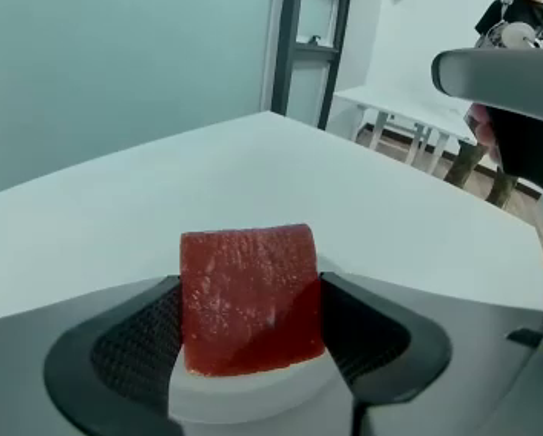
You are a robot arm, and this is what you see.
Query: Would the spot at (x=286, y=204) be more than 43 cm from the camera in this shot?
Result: no
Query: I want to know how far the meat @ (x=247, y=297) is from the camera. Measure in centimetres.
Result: about 8.8 cm
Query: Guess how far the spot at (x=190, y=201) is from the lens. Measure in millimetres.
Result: about 260 mm
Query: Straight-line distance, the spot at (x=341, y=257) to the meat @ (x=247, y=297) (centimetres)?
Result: about 16.4 cm
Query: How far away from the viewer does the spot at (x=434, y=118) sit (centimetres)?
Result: about 81.2 cm
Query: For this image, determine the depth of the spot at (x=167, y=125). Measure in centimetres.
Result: about 75.5 cm
